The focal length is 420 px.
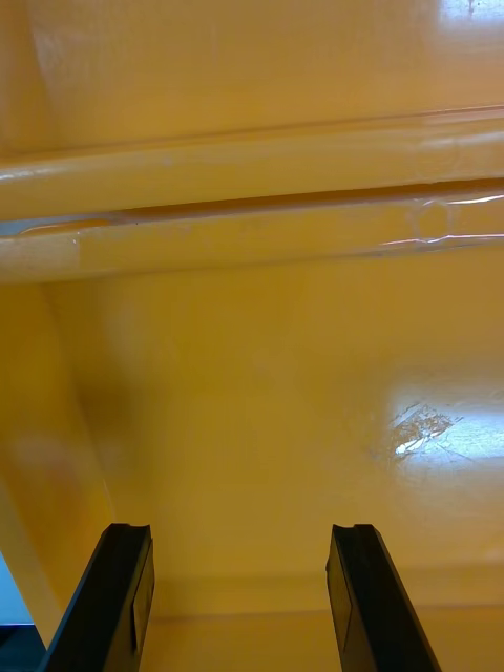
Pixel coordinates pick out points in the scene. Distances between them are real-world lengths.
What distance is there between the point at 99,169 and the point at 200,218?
3.0 centimetres

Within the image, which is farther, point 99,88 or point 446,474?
point 446,474

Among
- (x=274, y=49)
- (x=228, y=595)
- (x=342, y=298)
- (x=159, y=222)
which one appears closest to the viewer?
(x=159, y=222)

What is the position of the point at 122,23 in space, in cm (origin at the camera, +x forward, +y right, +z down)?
(15.2, -4.5, -11.6)

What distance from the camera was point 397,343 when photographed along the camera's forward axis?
0.675ft

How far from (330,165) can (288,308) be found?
9.3cm

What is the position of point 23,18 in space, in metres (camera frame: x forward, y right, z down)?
(0.151, -0.081, -0.117)

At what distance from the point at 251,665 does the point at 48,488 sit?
0.19m

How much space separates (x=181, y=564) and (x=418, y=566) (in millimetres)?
158

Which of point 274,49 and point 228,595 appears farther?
point 228,595

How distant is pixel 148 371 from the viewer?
0.701ft

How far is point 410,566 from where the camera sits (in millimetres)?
274

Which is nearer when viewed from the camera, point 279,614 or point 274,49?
point 274,49

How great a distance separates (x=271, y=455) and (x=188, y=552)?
9.7 centimetres

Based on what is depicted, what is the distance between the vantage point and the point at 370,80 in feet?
0.52

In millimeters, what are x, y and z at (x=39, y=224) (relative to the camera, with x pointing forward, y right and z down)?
(120, -59, -33)

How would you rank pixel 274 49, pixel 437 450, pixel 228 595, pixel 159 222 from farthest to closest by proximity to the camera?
pixel 228 595, pixel 437 450, pixel 274 49, pixel 159 222

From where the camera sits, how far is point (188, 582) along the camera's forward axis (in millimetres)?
281

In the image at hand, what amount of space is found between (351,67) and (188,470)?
0.21m

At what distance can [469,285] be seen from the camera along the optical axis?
0.19 m

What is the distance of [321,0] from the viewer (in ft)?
0.49

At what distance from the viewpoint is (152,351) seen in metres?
0.21

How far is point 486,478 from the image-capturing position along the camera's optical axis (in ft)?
0.79
